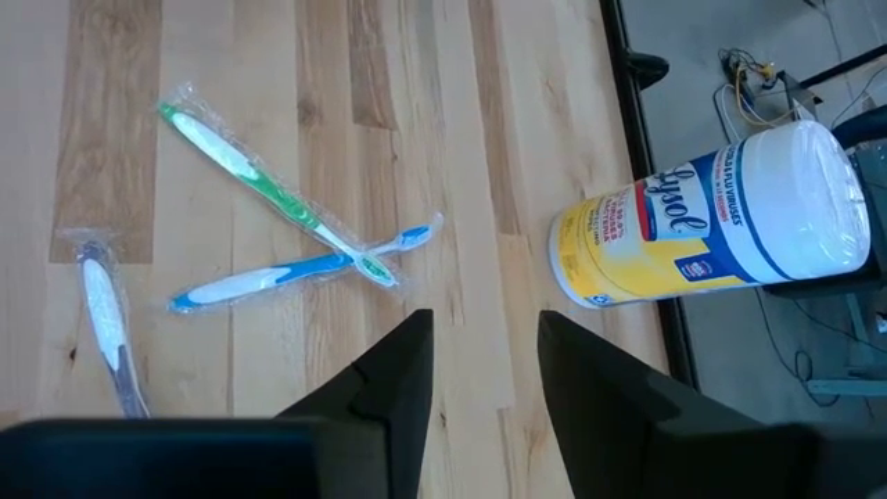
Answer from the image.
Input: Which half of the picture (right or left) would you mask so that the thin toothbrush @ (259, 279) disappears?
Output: Left
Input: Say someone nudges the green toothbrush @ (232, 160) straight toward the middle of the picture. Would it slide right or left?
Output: Right
